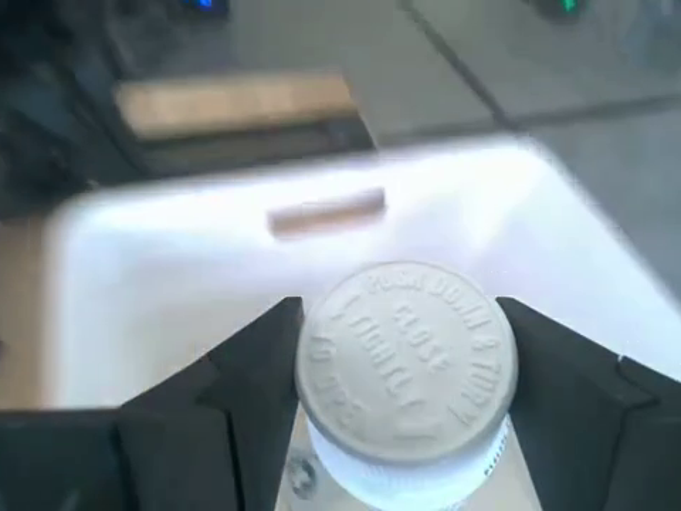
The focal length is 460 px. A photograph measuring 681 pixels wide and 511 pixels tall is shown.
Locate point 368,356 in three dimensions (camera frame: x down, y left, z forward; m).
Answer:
(0.018, -0.005, 0.082)

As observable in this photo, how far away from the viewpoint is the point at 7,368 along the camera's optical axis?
15.23 inches

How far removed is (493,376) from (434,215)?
0.264 meters

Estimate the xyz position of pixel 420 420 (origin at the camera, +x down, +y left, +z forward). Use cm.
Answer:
(2.7, -1.3, 7.6)

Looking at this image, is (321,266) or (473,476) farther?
(321,266)

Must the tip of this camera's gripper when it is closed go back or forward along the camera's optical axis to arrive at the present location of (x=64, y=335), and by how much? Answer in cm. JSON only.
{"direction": "forward", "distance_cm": 8.7}

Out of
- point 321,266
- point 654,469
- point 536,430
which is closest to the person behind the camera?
point 654,469

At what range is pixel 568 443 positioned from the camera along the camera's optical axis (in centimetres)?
6.9

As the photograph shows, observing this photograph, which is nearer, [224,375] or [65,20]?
[224,375]

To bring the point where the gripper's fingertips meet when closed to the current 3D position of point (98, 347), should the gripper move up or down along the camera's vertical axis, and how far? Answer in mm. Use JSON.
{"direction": "down", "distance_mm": 27}

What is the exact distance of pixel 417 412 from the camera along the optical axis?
77 mm

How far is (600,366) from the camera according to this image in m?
0.073

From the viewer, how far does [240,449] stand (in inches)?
2.55

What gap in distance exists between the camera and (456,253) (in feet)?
1.259

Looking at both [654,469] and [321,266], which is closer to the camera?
[654,469]

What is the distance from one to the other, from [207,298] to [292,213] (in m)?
0.093

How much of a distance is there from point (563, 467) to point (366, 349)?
0.119ft

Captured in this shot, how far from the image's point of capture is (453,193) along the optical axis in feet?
1.057

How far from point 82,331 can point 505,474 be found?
0.311m

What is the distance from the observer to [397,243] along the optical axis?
1.141 feet

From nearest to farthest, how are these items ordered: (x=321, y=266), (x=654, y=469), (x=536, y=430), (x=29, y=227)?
(x=654, y=469), (x=536, y=430), (x=321, y=266), (x=29, y=227)

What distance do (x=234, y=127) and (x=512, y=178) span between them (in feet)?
1.271

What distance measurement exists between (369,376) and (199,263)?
0.227m

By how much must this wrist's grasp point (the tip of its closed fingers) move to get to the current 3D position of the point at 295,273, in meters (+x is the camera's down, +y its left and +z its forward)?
(-0.006, 0.044, 0.224)

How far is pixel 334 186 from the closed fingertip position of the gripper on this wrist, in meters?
0.181

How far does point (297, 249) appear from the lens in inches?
12.37

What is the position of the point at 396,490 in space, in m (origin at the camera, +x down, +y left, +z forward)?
(0.043, -0.010, 0.083)
